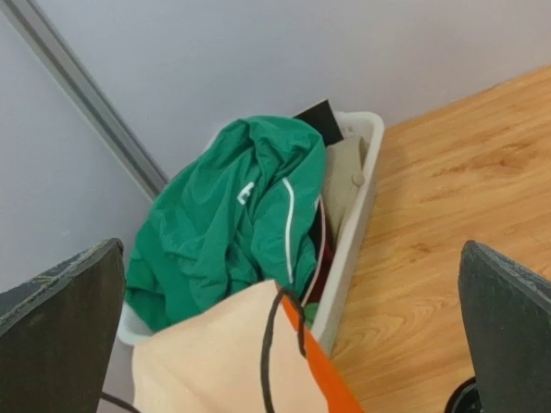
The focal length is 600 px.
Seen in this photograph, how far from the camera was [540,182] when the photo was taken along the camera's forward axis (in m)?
0.716

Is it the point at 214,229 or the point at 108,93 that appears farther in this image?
the point at 108,93

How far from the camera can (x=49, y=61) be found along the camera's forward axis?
2.445 feet

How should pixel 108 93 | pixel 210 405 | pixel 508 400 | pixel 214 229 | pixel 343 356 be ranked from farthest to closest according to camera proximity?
pixel 108 93 → pixel 343 356 → pixel 214 229 → pixel 210 405 → pixel 508 400

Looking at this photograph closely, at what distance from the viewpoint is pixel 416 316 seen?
0.668 metres

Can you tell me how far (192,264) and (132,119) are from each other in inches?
12.18

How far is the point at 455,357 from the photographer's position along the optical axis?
61.9cm

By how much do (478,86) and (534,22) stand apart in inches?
4.51

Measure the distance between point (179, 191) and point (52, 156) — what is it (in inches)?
6.09

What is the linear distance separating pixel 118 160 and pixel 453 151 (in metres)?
0.463

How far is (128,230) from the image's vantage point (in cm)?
80.6

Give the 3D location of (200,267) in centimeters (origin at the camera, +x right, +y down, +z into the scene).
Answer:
(-7.6, 6.1, 61.5)

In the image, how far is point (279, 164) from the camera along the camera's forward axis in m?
0.656

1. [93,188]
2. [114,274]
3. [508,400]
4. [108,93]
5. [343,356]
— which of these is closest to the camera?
[508,400]

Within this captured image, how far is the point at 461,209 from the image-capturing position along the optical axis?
738 mm

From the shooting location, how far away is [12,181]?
2.010ft

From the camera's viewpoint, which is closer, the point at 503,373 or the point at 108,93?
the point at 503,373

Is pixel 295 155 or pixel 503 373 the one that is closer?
pixel 503 373

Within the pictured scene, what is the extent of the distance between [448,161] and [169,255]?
0.391 meters

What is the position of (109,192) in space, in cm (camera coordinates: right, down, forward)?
(-21.8, -1.9, 79.9)

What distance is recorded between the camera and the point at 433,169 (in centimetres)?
80.1

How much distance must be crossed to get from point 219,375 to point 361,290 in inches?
11.14

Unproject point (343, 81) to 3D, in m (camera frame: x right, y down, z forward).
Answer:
(0.095, -0.176, 0.835)
